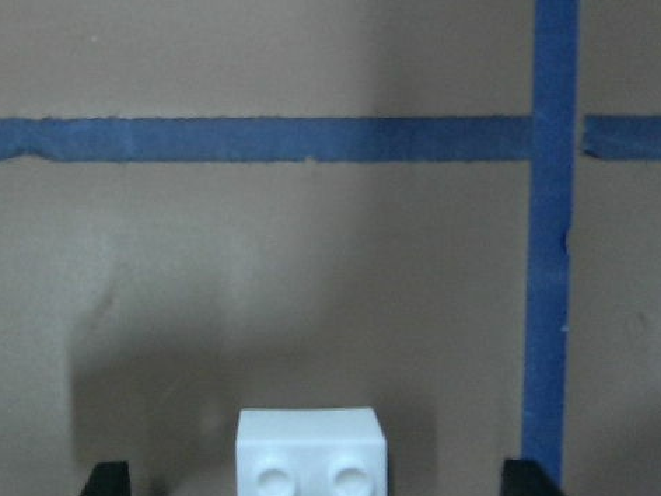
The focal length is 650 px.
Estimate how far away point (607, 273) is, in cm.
15.5
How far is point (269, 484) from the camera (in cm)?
14.1
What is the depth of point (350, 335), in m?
0.16
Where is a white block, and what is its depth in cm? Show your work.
Pixel: (311, 467)
Edge pixels: (237, 489), (385, 489)
Apparent span = 385 − 237 = 148 px
Actual span ≈ 3.2 cm
Depth = focal length × actual span / apparent span = 650 × 3.2 / 148 = 14.1 cm
